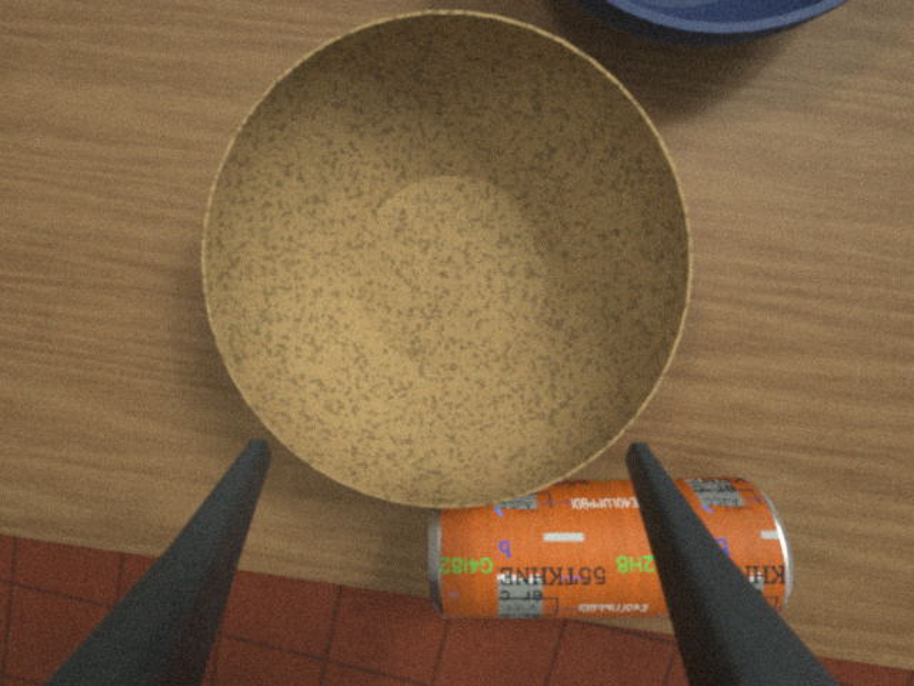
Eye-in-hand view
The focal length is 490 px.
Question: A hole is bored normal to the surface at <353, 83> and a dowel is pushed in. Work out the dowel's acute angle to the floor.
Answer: approx. 23°

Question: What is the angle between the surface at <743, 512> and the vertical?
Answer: approx. 34°

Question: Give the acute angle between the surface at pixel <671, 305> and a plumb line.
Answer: approx. 8°

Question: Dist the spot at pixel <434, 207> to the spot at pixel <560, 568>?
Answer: approx. 15.2 cm

